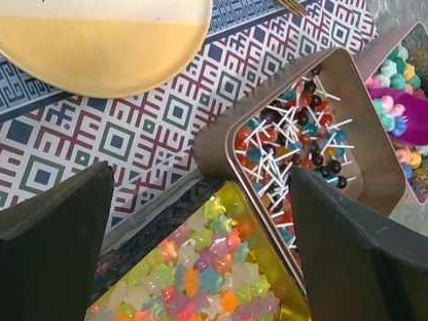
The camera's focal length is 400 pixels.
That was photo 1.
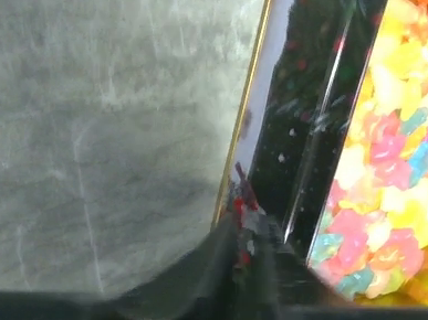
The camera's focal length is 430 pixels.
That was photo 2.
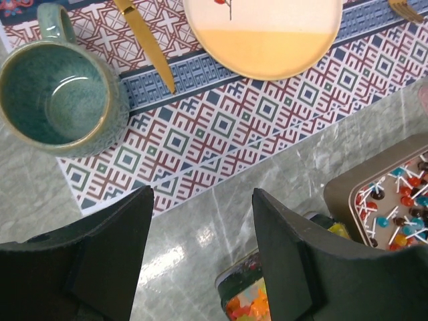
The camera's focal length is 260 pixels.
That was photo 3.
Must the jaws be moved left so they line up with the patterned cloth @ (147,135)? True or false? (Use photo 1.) true
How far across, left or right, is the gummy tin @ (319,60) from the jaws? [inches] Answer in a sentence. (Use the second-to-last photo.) Measured sideways from the fingers, the position of the gummy tin @ (319,60) is 0.9 inches right.
